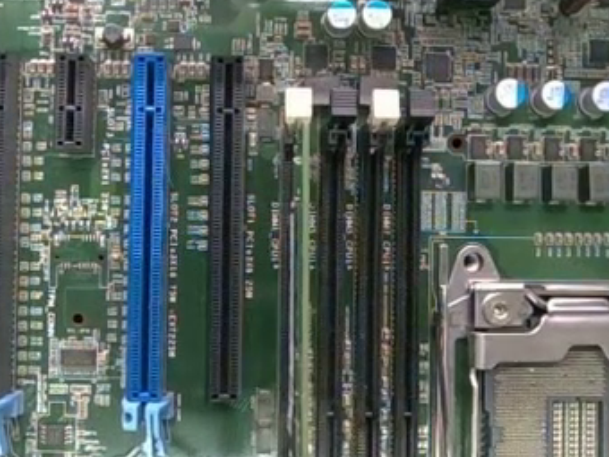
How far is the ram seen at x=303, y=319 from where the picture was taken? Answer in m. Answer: 0.19 meters
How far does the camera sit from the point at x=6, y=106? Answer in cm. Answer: 19 centimeters
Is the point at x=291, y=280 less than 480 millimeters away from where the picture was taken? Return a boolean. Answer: true
